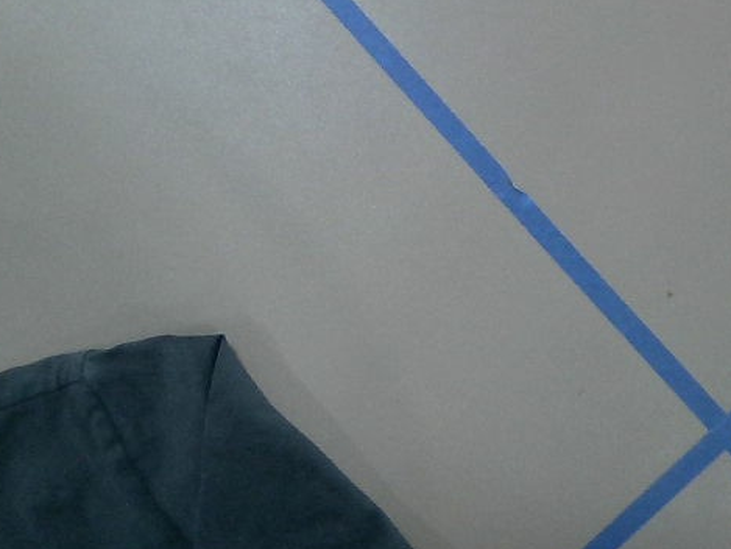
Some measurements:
1. For this image, determine the depth of the surface at (243, 251).
approximately 308 millimeters
2. How far away from the viewer does the surface at (262, 308) sit?
approximately 306 millimeters
3. From the camera's point of view, is the surface at (218, 451) more than 200 millimeters away? Return a boolean.
true
4. Give the depth of the surface at (77, 354) relative to the camera.
approximately 299 millimeters
5. Need depth of the surface at (617, 276) from the camera.
approximately 301 millimeters
6. What's the range from the camera to the surface at (119, 543)?
approximately 294 millimeters
